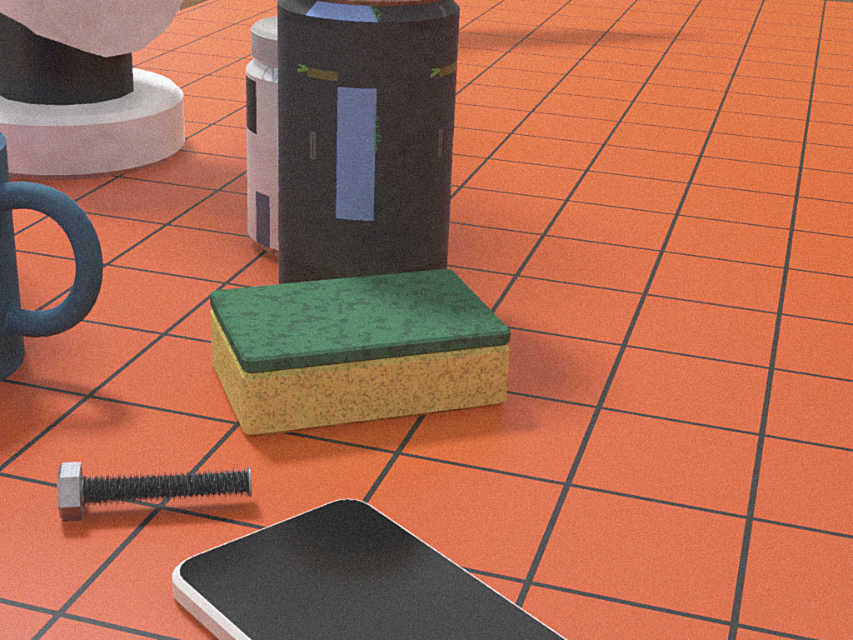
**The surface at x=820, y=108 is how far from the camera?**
92.8cm.

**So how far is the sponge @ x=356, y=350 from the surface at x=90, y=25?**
32.3cm.

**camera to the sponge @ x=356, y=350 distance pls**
45.8cm.

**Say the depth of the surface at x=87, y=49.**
69.4cm.

